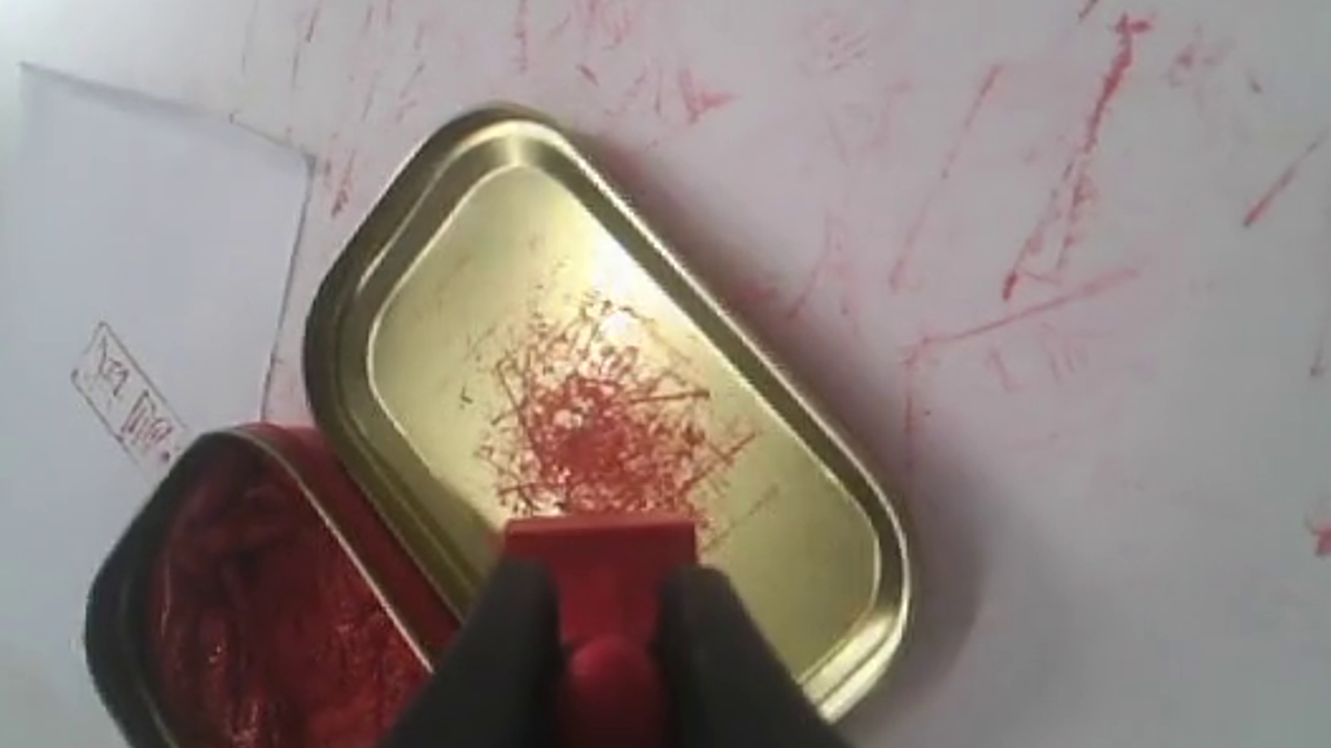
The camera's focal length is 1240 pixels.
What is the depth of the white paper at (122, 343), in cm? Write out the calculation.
Real size ≈ 14.8 cm
Endpoints: (54, 679), (171, 105)
Size in the image = √((171 − 54)² + (679 − 105)²) = 586 px
Depth = focal length × real size / size in the image = 1240 × 14.8 / 586 = 31.3 cm
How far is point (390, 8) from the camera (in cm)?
25.8
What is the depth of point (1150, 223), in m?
0.191
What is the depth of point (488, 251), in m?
0.248
